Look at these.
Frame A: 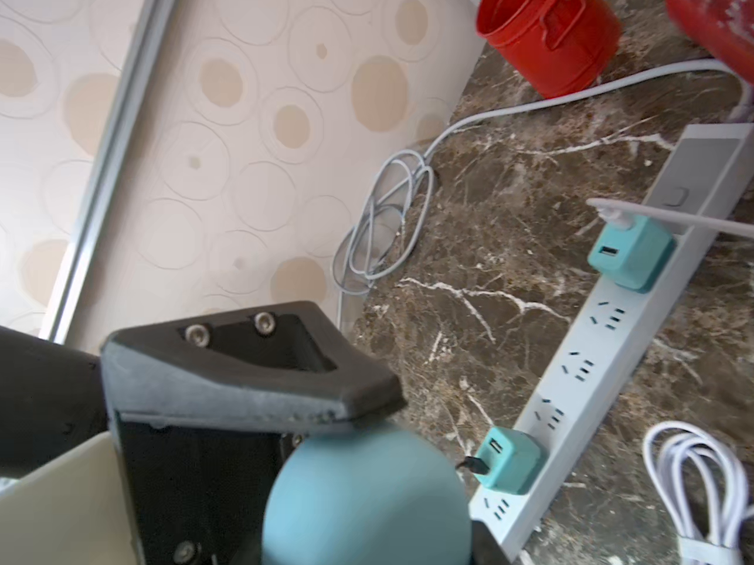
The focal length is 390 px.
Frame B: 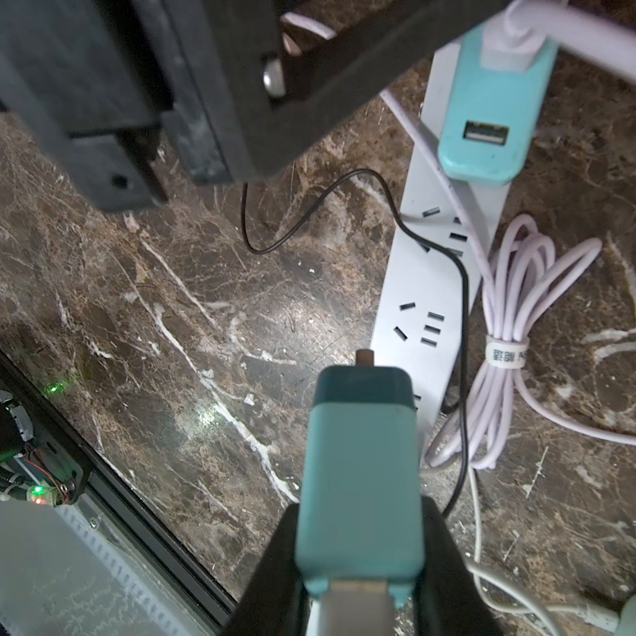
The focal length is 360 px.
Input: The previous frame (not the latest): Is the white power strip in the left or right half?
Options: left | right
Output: right
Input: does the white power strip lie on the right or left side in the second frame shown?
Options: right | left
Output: right
